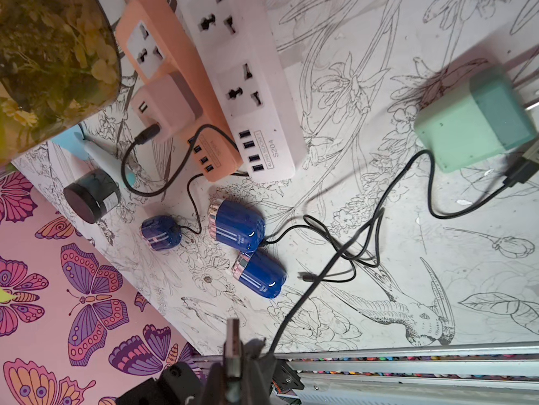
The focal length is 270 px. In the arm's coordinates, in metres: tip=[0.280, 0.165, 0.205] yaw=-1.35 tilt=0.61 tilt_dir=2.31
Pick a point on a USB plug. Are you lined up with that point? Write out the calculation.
USB plug: pixel (231, 341)
Where the gripper would land if it went straight down: (243, 361)
Gap right in the picture ≈ -0.009 m
Gap up in the picture ≈ -0.004 m
Picture right, in the arm's axes = (cos(yaw), sin(yaw)) = (cos(-1.35), sin(-1.35)) = (0.219, -0.976)
Picture up, in the arm's axes = (-sin(yaw), cos(yaw)) = (0.976, 0.219)
Move = gap right × picture right + gap up × picture up = -0.009 × (0.219, -0.976) + (-0.004) × (0.976, 0.219) = (-0.006, 0.008) m
Target = tip + move = (0.280, 0.165) + (-0.006, 0.008) = (0.274, 0.173) m
Distance to move = √((-0.006)² + 0.008²) = 0.010 m
Lined up (within 0.02 m)? 0.010 < 0.02, so yes
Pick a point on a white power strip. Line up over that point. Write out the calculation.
White power strip: pixel (242, 87)
Where the gripper would land if it went straight down: (243, 361)
Gap right in the picture ≈ -0.097 m
Gap up in the picture ≈ 0.026 m
Picture right, in the arm's axes = (cos(yaw), sin(yaw)) = (cos(-1.35), sin(-1.35)) = (0.219, -0.976)
Picture up, in the arm's axes = (-sin(yaw), cos(yaw)) = (0.976, 0.219)
Move = gap right × picture right + gap up × picture up = -0.097 × (0.219, -0.976) + 0.026 × (0.976, 0.219) = (0.004, 0.100) m
Target = tip + move = (0.280, 0.165) + (0.004, 0.100) = (0.284, 0.265) m
Distance to move = √(0.004² + 0.100²) = 0.100 m
Lined up already (within 0.02 m)? 0.100 ≥ 0.02, so no
